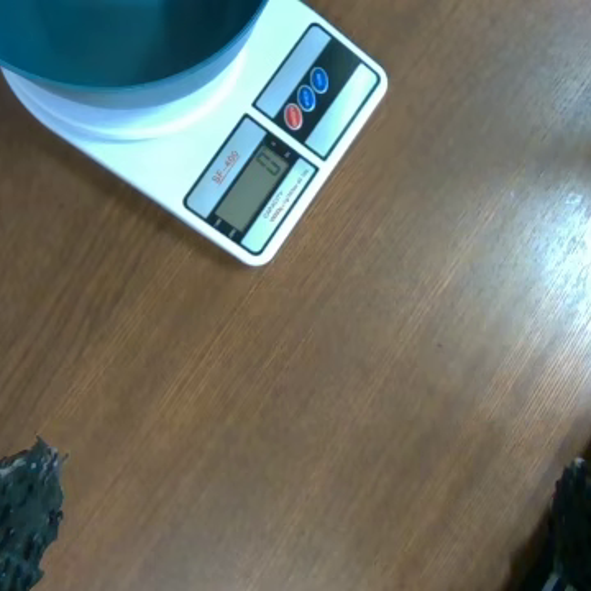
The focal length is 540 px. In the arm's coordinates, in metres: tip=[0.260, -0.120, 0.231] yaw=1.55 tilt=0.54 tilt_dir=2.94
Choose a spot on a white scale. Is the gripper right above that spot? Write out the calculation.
White scale: at (229, 153)
Going straight down, the gripper lands at: (273, 377)
Offset right in the image ≈ -0.029 m
Offset up in the image ≈ 0.135 m
Image right, in the arm's axes = (cos(yaw), sin(yaw)) = (cos(1.55), sin(1.55)) = (0.021, 1.000)
Image up, in the arm's axes = (-sin(yaw), cos(yaw)) = (-1.000, 0.021)
Move = offset right × image right + offset up × image up = -0.029 × (0.021, 1.000) + 0.135 × (-1.000, 0.021) = (-0.136, -0.026) m
New position = tip + move = (0.260, -0.120) + (-0.136, -0.026) = (0.124, -0.146) m
Distance to move = √((-0.136)² + (-0.026)²) = 0.138 m
Lined up (within 0.02 m)? 0.138 ≥ 0.02, so no
